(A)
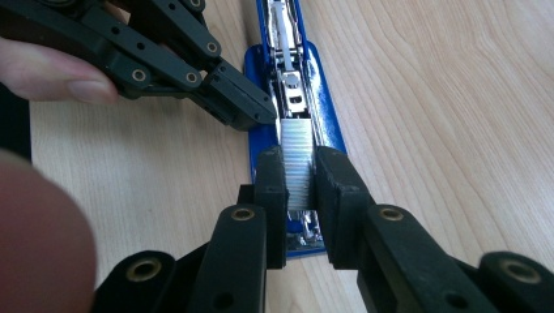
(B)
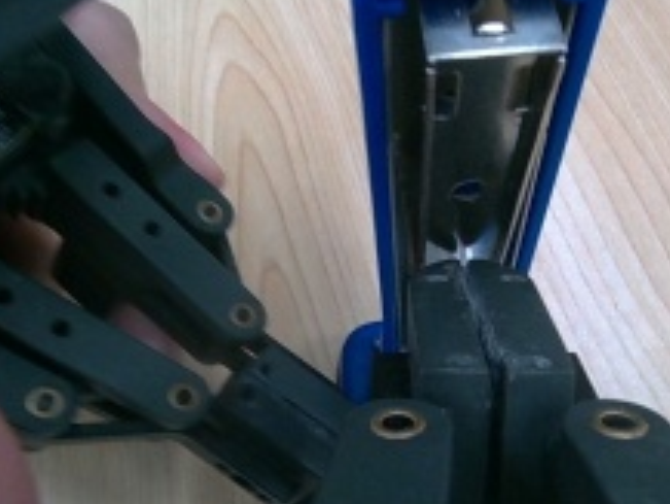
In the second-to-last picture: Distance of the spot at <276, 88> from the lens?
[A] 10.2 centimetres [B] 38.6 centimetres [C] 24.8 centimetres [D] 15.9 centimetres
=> D
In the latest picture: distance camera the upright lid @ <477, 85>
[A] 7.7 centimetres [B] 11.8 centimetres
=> A
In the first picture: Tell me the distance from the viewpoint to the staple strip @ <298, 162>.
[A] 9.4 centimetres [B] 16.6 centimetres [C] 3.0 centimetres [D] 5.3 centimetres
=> A
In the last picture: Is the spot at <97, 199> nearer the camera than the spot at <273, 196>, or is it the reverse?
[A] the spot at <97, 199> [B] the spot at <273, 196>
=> A
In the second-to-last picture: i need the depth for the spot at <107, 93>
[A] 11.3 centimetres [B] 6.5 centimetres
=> A
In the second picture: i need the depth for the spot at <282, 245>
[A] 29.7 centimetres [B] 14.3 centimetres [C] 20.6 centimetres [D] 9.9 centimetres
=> C
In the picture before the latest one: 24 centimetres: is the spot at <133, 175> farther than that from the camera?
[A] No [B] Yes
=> A
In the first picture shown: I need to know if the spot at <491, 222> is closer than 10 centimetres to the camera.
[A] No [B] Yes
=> A
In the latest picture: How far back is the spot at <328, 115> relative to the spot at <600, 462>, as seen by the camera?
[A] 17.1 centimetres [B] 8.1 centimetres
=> A
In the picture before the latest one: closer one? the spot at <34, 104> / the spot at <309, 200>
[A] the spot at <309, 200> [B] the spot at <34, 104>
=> A
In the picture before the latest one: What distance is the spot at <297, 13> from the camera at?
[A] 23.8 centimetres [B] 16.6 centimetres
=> B
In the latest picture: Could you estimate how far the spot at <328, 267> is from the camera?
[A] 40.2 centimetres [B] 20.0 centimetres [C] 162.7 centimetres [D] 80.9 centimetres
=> B
